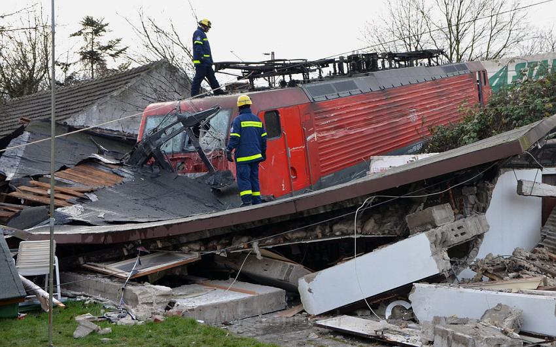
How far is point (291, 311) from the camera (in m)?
7.53
